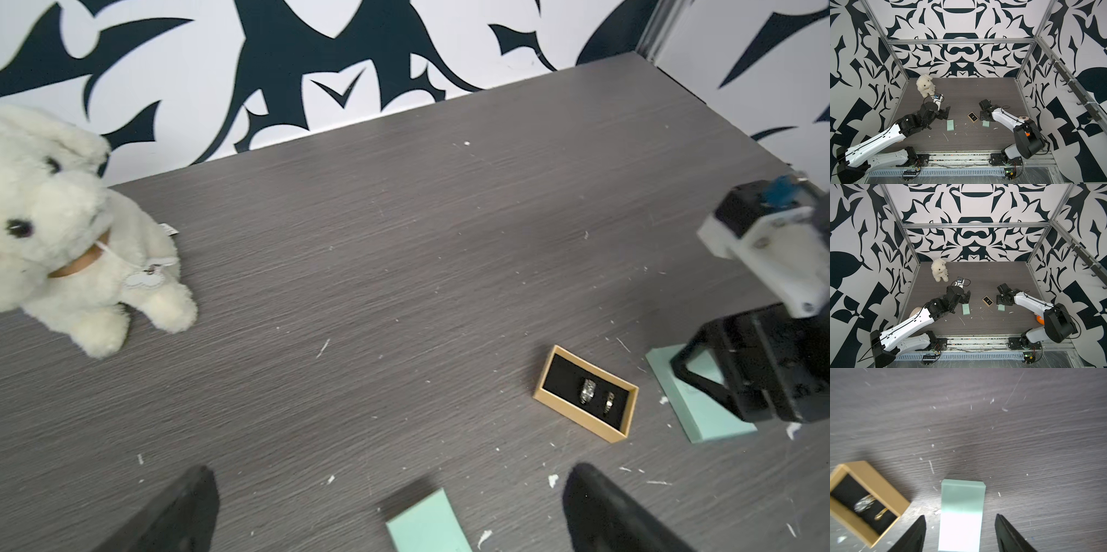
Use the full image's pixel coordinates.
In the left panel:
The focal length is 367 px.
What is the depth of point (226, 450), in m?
0.337
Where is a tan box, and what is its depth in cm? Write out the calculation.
Pixel: (579, 414)
Opposite edges: (574, 422), (601, 369)
Size in the image = √((601 − 574)² + (422 − 369)²) = 59 px
Real size ≈ 5.4 cm
Distance from the camera = focal length × real size / size in the image = 367 × 5.4 / 59 = 33.6 cm
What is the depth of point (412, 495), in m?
0.315
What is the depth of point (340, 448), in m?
0.335
